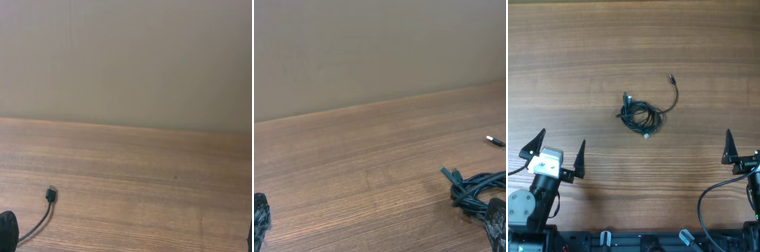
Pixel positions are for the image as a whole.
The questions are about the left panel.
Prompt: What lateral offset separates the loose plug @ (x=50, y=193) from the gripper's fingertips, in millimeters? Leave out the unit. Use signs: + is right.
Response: -136

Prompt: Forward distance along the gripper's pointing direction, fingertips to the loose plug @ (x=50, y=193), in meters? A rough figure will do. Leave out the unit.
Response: 0.23

